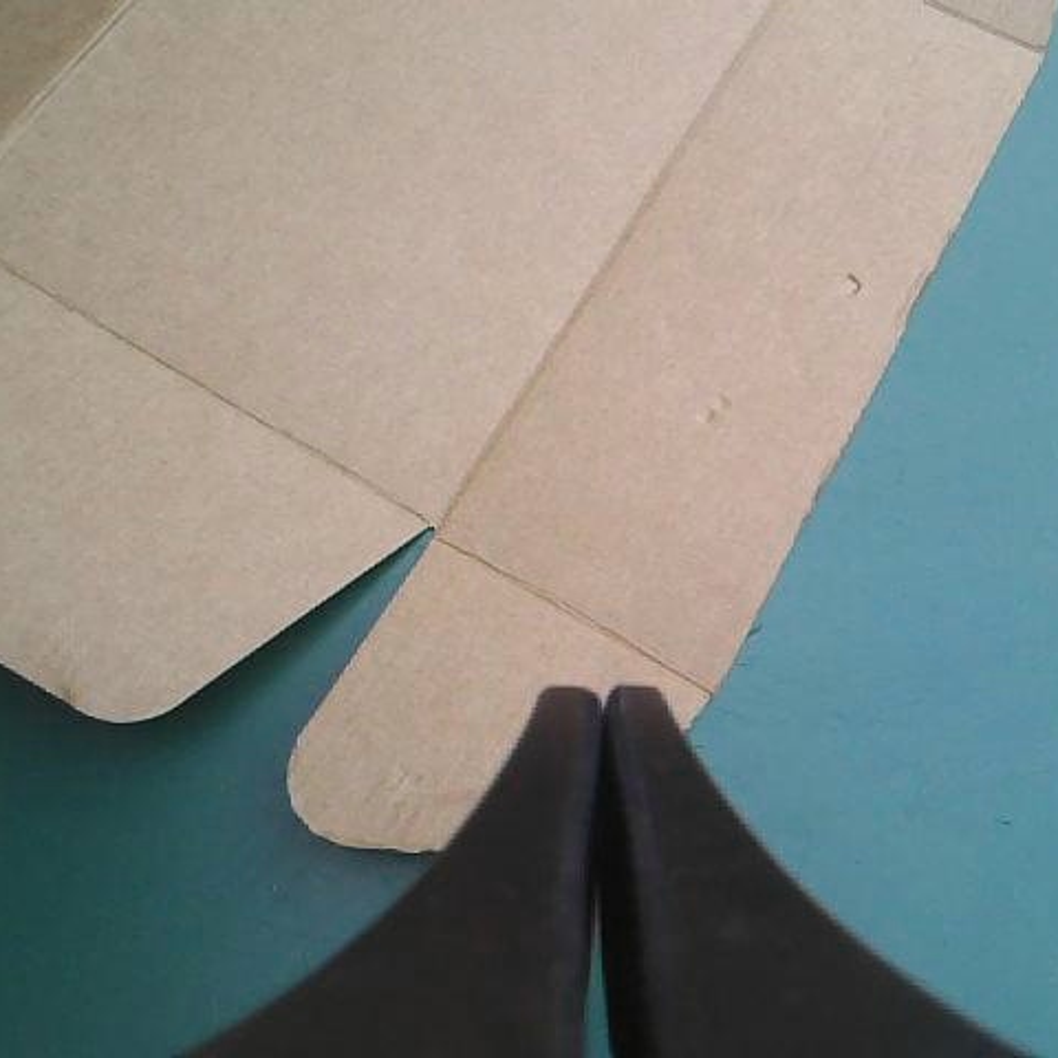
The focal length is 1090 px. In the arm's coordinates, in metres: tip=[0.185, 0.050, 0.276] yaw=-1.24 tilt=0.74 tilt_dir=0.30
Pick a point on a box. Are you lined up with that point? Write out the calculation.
Box: pixel (439, 331)
Spot straight below the gripper: (565, 847)
Error right in the image ≈ -0.043 m
Error up in the image ≈ 0.154 m
Image right, in the arm's axes = (cos(yaw), sin(yaw)) = (cos(-1.24), sin(-1.24)) = (0.325, -0.946)
Image up, in the arm's axes = (-sin(yaw), cos(yaw)) = (0.946, 0.325)
Move = error right × image right + error up × image up = -0.043 × (0.325, -0.946) + 0.154 × (0.946, 0.325) = (0.132, 0.091) m
Target = tip + move = (0.185, 0.050) + (0.132, 0.091) = (0.317, 0.141) m
Length of the move = √(0.132² + 0.091²) = 0.160 m
Lined up (within 0.02 m)? 0.160 ≥ 0.02, so no
